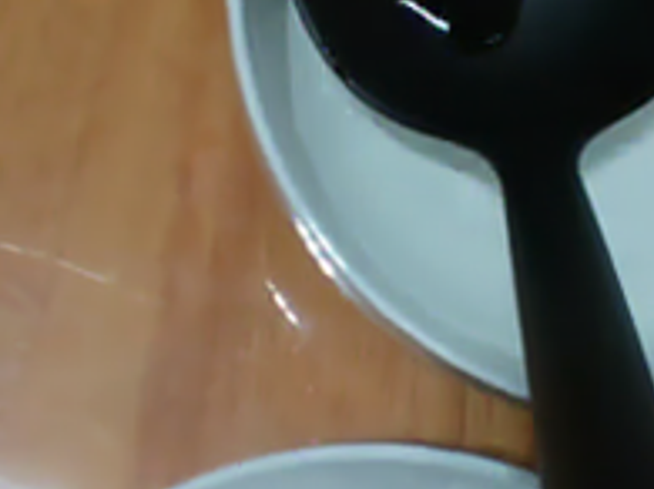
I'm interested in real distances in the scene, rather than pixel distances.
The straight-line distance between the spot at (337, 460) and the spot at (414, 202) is 8.7cm.
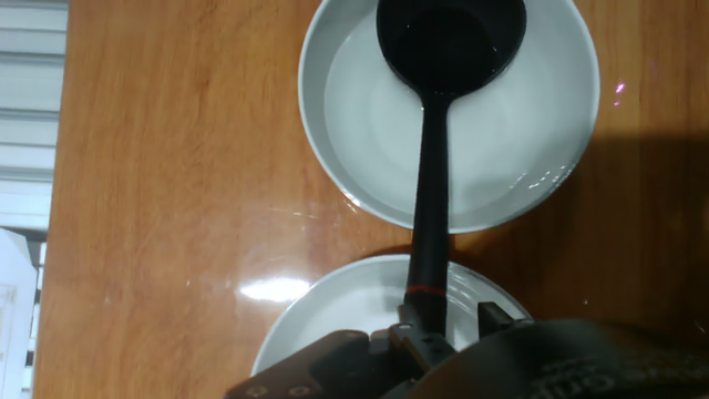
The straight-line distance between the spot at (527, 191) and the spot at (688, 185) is 15.6cm.
